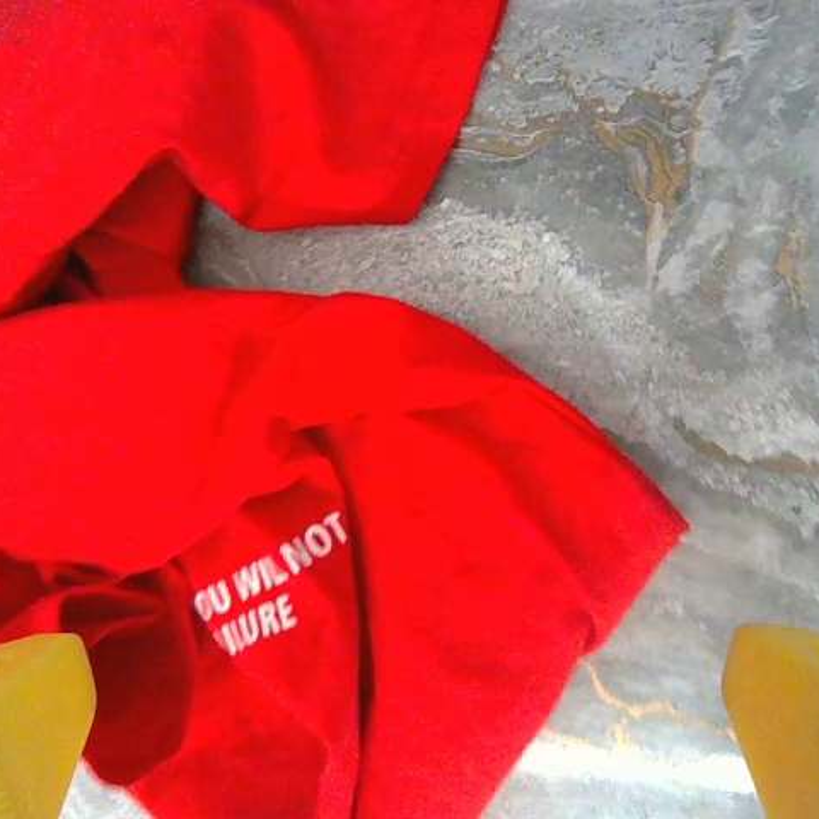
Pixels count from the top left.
Left of the end effector or right of it, where's the red fabric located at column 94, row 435?
Left.
From the tips of the fingers, how far forward along the approach axis is the red fabric, in mm?
106 millimeters.
